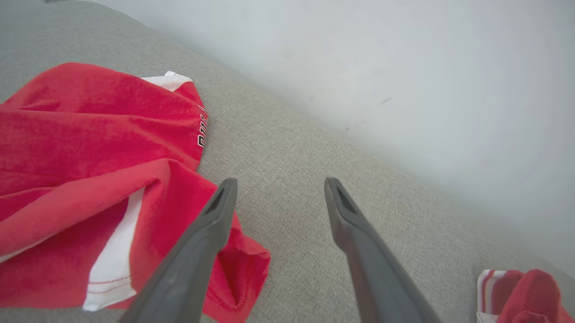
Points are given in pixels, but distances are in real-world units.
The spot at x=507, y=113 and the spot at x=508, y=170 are 4 in apart.
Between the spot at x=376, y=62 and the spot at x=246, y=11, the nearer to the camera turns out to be the spot at x=376, y=62.
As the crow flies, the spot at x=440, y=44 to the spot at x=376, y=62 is 3 in.
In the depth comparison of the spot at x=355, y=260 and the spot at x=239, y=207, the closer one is the spot at x=355, y=260.
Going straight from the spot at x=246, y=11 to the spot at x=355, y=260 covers 17 in.
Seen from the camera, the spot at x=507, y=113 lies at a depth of 10 in.
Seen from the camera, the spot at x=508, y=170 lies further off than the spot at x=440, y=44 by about 2 in.
